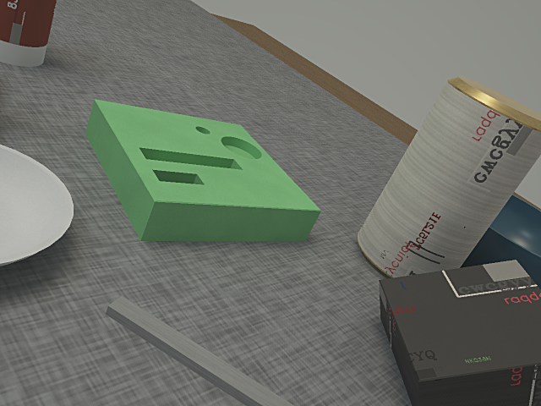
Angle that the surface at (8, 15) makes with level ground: 90°
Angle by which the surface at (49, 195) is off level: 47°
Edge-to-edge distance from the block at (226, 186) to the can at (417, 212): 3.9 cm
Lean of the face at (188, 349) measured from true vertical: 90°
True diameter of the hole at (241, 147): 2.9 cm
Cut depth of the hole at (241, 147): 0.7 cm
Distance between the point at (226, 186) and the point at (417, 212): 11.2 cm
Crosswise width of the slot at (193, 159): 1.2 cm
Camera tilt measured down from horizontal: 25°
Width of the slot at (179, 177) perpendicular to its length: 1.1 cm
